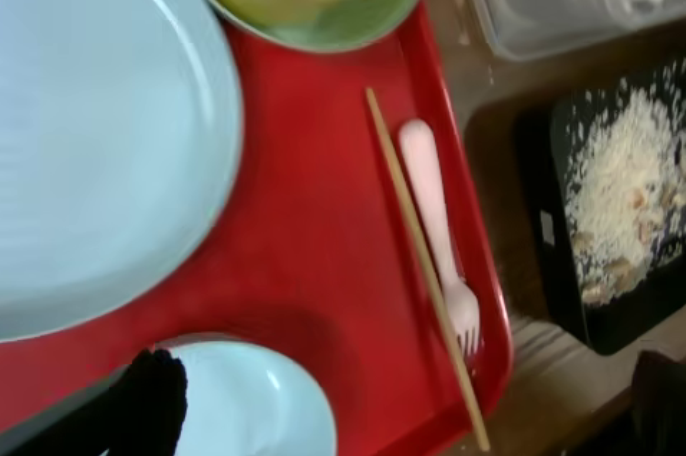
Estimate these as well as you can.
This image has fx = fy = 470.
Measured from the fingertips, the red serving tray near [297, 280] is 0.17 meters away.
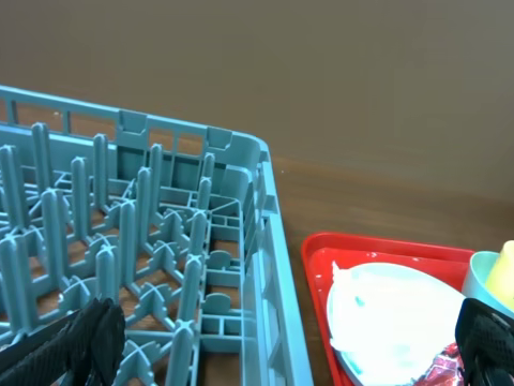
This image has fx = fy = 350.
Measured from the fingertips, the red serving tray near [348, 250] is 0.35 meters away.
